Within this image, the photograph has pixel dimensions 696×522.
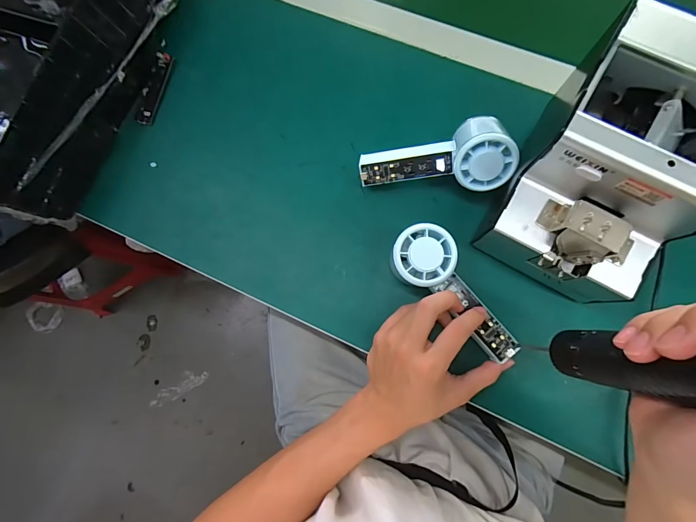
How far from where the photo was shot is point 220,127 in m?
0.43

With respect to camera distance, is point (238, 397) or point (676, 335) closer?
point (676, 335)

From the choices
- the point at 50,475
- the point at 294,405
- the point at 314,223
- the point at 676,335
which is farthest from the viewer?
the point at 50,475

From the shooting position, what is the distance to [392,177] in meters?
0.38

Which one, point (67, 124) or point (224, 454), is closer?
point (67, 124)

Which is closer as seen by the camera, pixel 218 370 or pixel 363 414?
pixel 363 414

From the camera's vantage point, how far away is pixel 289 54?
43.9cm

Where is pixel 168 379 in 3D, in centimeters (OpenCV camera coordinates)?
(-56.0, 37.0, 111.2)

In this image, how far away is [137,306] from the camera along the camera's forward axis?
1.11 m

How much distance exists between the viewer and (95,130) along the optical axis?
1.405ft

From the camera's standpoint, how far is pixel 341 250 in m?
0.40

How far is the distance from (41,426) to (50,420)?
2.9 cm

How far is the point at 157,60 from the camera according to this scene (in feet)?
1.43

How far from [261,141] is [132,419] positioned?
3.639 ft

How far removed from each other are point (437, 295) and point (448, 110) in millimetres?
234

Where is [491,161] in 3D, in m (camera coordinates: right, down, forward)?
(0.134, -0.093, 0.334)

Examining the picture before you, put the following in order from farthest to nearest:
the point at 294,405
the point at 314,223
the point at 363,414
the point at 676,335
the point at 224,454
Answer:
1. the point at 224,454
2. the point at 294,405
3. the point at 314,223
4. the point at 363,414
5. the point at 676,335

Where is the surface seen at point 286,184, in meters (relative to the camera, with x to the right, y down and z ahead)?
(-0.071, -0.089, 0.412)

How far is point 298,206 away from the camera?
40.9cm

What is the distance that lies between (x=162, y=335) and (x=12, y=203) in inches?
34.04

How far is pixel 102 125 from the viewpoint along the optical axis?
431mm

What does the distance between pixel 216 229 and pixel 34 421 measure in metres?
1.36

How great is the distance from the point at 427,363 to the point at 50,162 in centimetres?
44.3
